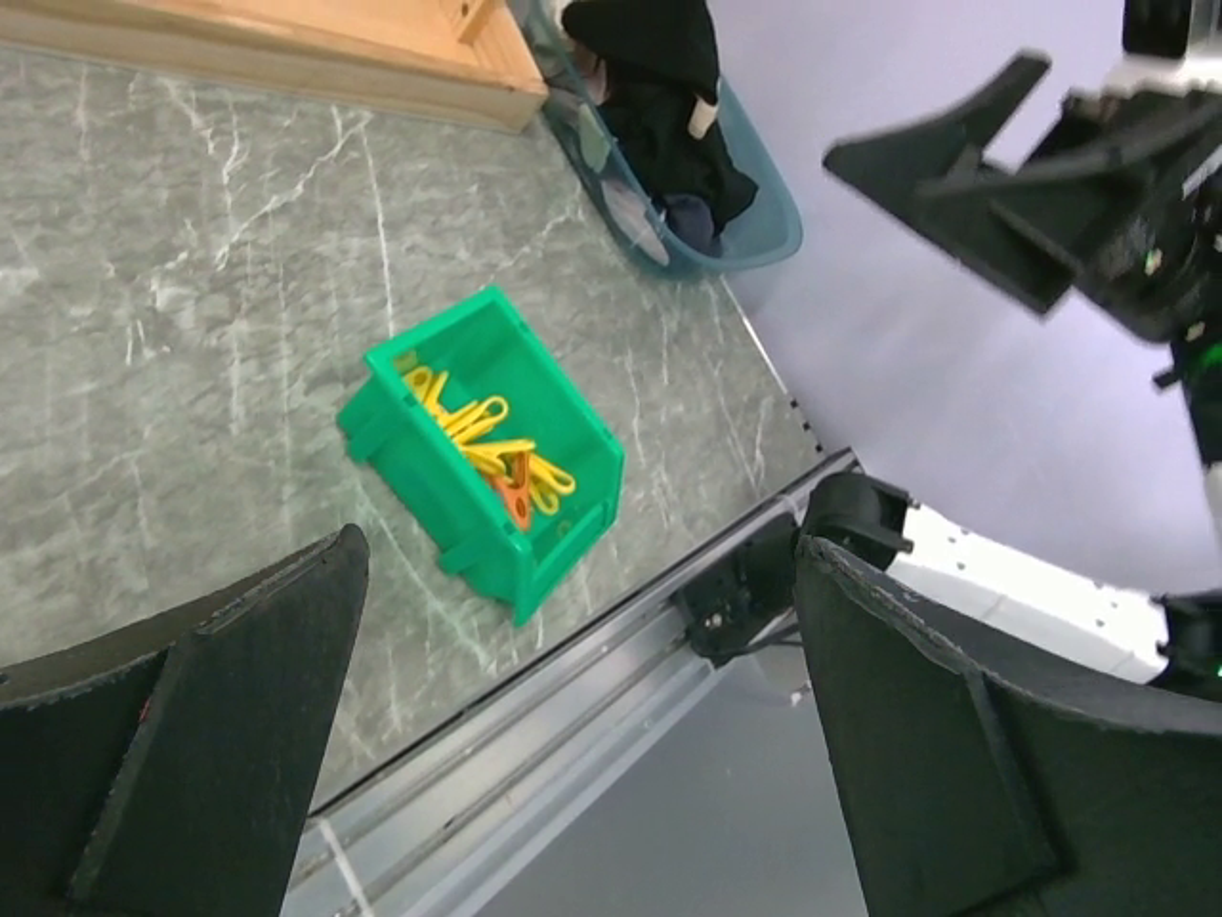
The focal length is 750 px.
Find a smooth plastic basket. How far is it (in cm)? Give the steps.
Position in the image: (478, 339)
Edges: (396, 337), (578, 561)
Span in pixels = sqrt((578 - 396)^2 + (561 - 337)^2) = 289 px
Real span: about 18.8 cm
Depth = focal length * real span / span in pixels = 750 * 18.8 / 289 = 48.8 cm
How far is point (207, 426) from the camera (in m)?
0.412
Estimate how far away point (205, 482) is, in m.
0.400
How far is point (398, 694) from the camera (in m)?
0.423
